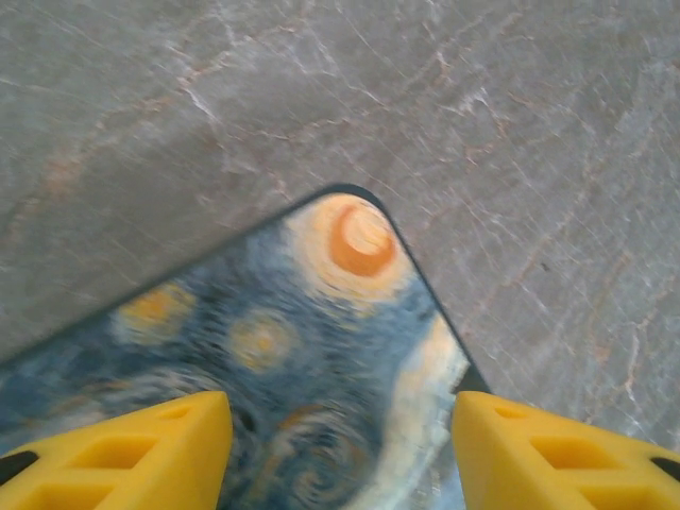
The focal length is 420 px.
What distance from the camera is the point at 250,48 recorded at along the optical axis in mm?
193

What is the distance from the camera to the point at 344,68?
0.21 metres

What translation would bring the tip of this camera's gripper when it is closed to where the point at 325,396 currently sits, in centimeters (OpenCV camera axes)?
(-0.3, 0.0, 1.1)

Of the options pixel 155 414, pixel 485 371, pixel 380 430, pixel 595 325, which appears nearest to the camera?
pixel 155 414

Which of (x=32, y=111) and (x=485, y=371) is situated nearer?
(x=32, y=111)

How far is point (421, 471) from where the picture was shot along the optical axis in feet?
0.36

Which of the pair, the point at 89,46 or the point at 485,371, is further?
the point at 485,371

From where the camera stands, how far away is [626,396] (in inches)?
9.54

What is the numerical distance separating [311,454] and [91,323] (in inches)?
4.02

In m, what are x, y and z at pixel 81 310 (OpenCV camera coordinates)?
(-0.094, 0.020, 0.153)

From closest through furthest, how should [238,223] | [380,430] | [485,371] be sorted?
1. [380,430]
2. [238,223]
3. [485,371]

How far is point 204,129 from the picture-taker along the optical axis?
0.18 meters

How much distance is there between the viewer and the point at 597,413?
233 mm

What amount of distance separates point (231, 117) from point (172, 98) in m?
0.03

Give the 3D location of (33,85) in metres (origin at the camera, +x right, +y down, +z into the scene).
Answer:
(-0.116, -0.066, 0.159)

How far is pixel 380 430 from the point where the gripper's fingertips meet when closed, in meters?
0.02

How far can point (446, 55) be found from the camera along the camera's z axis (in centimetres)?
23.5

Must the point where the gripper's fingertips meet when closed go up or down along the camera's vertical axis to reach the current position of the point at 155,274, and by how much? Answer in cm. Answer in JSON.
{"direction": "up", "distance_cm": 2.7}

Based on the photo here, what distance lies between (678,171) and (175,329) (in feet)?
1.16

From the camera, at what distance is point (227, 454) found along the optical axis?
3.67 inches

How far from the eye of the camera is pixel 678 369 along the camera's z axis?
261 mm

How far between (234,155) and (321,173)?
0.04 metres

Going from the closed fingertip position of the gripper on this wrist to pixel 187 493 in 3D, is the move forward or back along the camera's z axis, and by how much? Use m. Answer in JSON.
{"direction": "back", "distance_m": 0.023}

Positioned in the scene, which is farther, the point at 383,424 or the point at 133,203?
the point at 133,203

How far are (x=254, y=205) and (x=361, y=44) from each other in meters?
0.11

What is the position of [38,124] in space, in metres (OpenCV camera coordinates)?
(-0.113, -0.050, 0.158)

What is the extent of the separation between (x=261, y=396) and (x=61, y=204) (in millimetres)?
116
